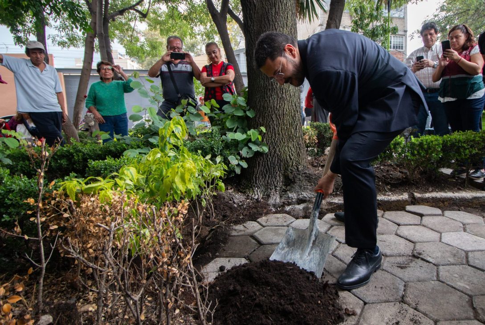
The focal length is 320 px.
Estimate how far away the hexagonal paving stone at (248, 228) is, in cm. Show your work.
Edges: (231, 229), (262, 227)
Real size ≈ 30.5 cm
Size in the image = √((262 - 231)² + (229 - 227)²) = 31 px
Depth = focal length · real size / size in the image = 320 · 30.5 / 31 = 314.8 cm
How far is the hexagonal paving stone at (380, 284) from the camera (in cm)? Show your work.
Edges: (350, 291), (403, 287)
Real size ≈ 34.3 cm
Size in the image = √((403 - 350)² + (291 - 287)²) = 53 px
Depth = focal length · real size / size in the image = 320 · 34.3 / 53 = 207.1 cm
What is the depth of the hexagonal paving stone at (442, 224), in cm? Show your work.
Edges: (421, 224), (462, 224)
Real size ≈ 38.5 cm
Size in the image = 462 - 421 = 41 px
Depth = focal length · real size / size in the image = 320 · 38.5 / 41 = 300.5 cm
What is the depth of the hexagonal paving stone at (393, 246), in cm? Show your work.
Edges: (377, 244), (413, 244)
Real size ≈ 30.1 cm
Size in the image = 413 - 377 = 36 px
Depth = focal length · real size / size in the image = 320 · 30.1 / 36 = 267.6 cm
